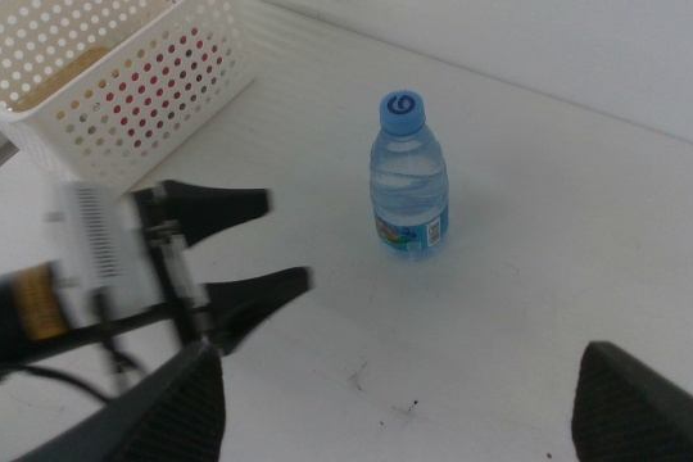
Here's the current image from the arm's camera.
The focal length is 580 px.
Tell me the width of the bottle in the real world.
roughly 6.1 cm
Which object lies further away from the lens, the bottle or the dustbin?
the dustbin
